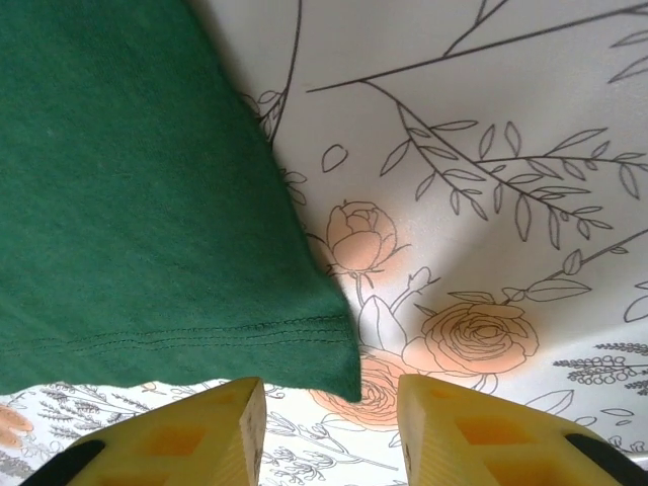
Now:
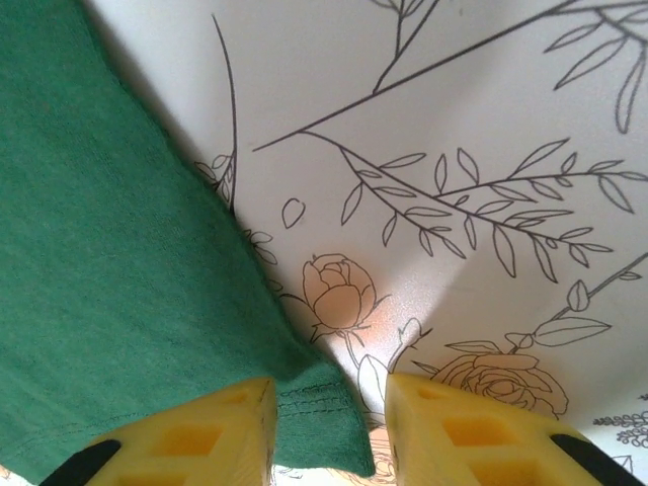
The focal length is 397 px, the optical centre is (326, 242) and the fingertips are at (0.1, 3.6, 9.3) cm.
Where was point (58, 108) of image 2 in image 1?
[88, 5]
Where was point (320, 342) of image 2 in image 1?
[333, 280]
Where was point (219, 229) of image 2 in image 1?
[254, 161]
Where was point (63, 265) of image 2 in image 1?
[65, 178]
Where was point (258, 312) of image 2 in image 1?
[279, 246]
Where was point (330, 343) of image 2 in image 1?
[341, 282]
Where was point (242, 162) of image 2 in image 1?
[292, 101]
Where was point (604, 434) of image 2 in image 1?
[559, 373]
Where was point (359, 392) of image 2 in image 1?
[358, 327]
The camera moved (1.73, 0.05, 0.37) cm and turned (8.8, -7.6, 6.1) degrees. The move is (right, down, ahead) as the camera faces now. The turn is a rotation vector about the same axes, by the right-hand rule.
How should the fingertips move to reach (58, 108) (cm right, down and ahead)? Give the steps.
Match in image 1: (88, 5)
Lens distortion: small
Corrected for the turn = (88, 5) rotated by (-8.8, 7.6, -6.1) degrees = (150, 113)
Shift in x = 150 − 58 = 92 px
Pixels from centre = 150 − 326 = -176 px
Depth = (focal length × move right − pixels from centre × move ahead) / shift = (397 × 1.73 − (-176) × 0.37) / 92 = (686.81 − (-65.12)) / 92 = 751.93 / 92 = 8.2 cm
Right of the camera = (x − centre x) × depth / focal length = (58 − 326) × 8.2 / 397 = -5.5 cm
Down from the camera = (y − centre y) × depth / focal length = (108 − 242) × 8.2 / 397 = -2.8 cm
From the fingertips = (right, down, depth) − fingertips = (-5.5, -2.8, 8.2) − (0.1, 3.6, 9.3) = (-5.6, -6.4, -1.1) cm
If I closed now, would that point be between the fingertips? no
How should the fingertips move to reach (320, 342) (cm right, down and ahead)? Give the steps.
Match in image 1: (333, 280)
Lens distortion: small
Corrected for the turn = (333, 280) rotated by (-8.8, 7.6, -6.1) degrees = (395, 340)
Shift in x = 395 − 320 = 75 px
Pixels from centre = 395 − 326 = 69 px
Depth = (focal length × move right − pixels from centre × move ahead) / shift = (397 × 1.73 − 69 × 0.37) / 75 = (686.81 − 25.53) / 75 = 661.28 / 75 = 8.8 cm
Right of the camera = (x − centre x) × depth / focal length = (320 − 326) × 8.8 / 397 = -0.1 cm
Down from the camera = (y − centre y) × depth / focal length = (342 − 242) × 8.8 / 397 = 2.2 cm
From the fingertips = (right, down, depth) − fingertips = (-0.1, 2.2, 8.8) − (0.1, 3.6, 9.3) = (-0.2, -1.4, -0.5) cm
If I closed now, would that point be between the fingertips? maybe
